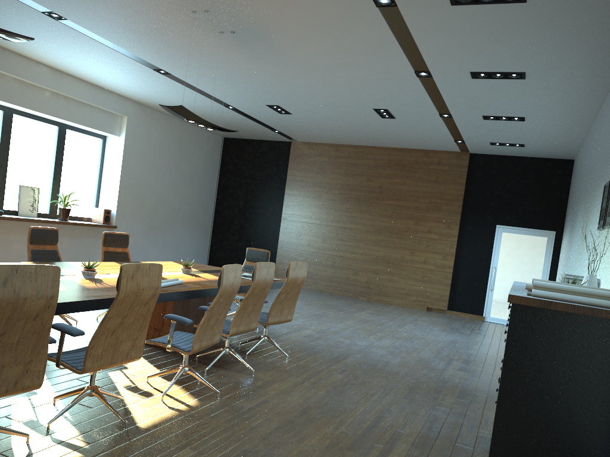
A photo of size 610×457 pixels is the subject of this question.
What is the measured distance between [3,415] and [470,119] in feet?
26.3

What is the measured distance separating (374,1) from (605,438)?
13.5 ft

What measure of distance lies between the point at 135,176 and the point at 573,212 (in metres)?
8.78

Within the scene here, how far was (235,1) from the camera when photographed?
5416mm

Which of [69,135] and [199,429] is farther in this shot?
[69,135]

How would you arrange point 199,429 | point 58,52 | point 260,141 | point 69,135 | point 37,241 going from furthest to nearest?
1. point 260,141
2. point 69,135
3. point 58,52
4. point 37,241
5. point 199,429

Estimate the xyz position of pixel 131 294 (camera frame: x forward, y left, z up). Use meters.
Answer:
(3.43, 1.12, -0.27)

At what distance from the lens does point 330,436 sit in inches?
153

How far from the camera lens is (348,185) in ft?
42.5

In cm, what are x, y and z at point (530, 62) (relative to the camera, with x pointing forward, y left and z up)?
(602, -257, 217)

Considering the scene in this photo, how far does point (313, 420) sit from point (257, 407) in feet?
1.56

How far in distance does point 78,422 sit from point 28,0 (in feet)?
16.9

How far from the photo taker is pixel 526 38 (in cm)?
538

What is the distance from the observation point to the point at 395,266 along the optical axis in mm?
12486

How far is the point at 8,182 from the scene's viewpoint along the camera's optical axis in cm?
931

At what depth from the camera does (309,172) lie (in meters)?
13.4

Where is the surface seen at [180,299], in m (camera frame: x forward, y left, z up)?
(4.70, 1.11, -0.42)

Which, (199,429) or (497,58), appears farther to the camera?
(497,58)

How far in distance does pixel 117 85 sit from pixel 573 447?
9.49 meters

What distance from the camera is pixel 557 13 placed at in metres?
4.76

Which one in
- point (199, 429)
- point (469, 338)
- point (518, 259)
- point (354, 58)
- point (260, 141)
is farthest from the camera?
point (260, 141)

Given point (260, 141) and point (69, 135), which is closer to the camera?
point (69, 135)

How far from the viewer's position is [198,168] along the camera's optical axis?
13584 mm
